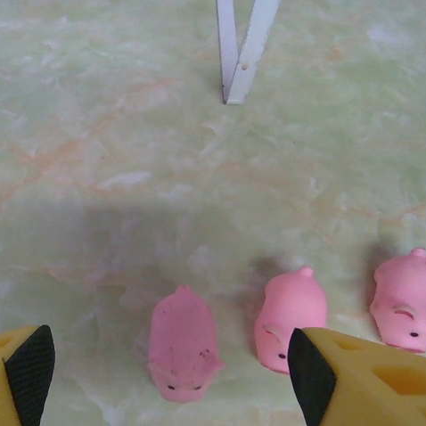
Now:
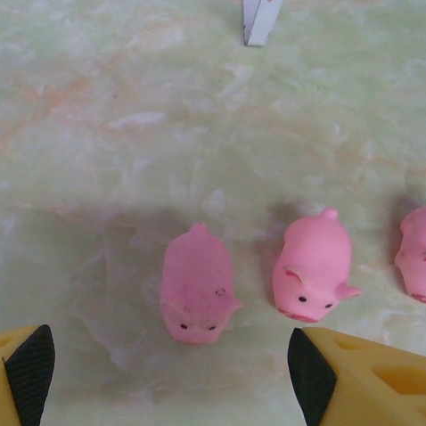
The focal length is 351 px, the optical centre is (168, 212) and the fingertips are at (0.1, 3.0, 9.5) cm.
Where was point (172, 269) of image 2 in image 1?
[159, 332]
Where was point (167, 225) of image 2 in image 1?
[155, 283]
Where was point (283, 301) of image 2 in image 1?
[265, 357]
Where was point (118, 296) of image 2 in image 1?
[109, 354]
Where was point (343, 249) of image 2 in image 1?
[319, 304]
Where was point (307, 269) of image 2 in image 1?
[284, 327]
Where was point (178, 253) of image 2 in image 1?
[164, 316]
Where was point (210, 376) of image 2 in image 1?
out of view
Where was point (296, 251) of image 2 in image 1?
[274, 309]
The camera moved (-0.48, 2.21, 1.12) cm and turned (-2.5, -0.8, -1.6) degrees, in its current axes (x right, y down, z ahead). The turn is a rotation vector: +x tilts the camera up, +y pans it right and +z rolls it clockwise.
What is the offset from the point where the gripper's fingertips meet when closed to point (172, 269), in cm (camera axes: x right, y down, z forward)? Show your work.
In image 1: (159, 332)
Lens distortion: small
Without the rotation = (159, 332) rotated by (2.5, 0.8, 1.6) degrees = (161, 315)
Shift in y = 315 − 269 = 46 px
Pixels from centre = 315 − 212 = 103 px
Depth = (focal length × move down − pixels from centre × move ahead) ÷ shift = (351 × 2.21 − 103 × 1.12) ÷ 46 = (775.71 − 115.36) ÷ 46 = 660.35 ÷ 46 = 14.4 cm
Right of the camera = (x − centre x) × depth ÷ focal length = (172 − 168) × 14.4 ÷ 351 = 0.2 cm
Down from the camera = (y − centre y) × depth ÷ focal length = (269 − 212) × 14.4 ÷ 351 = 2.3 cm
Offset = (right, down, depth) − fingertips = (0.2, 2.3, 14.4) − (0.1, 3.0, 9.5) = (0.1, -0.7, 4.9) cm
Between the fingers? no
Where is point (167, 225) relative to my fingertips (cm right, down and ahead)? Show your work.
In image 1: (155, 283)
Lens distortion: small
Without the rotation = (155, 283) rotated by (2.5, 0.8, 1.6) degrees = (158, 267)
Shift in y = 267 − 225 = 42 px
Pixels from centre = 267 − 212 = 55 px
Depth = (focal length × move down − pixels from centre × move ahead) ÷ shift = (351 × 2.21 − 55 × 1.12) ÷ 42 = (775.71 − 61.6) ÷ 42 = 714.11 ÷ 42 = 17.0 cm
Right of the camera = (x − centre x) × depth ÷ focal length = (167 − 168) × 17.0 ÷ 351 = 0.0 cm
Down from the camera = (y − centre y) × depth ÷ focal length = (225 − 212) × 17.0 ÷ 351 = 0.6 cm
Offset = (right, down, depth) − fingertips = (0.0, 0.6, 17.0) − (0.1, 3.0, 9.5) = (-0.1, -2.4, 7.5) cm
Between the fingers? no
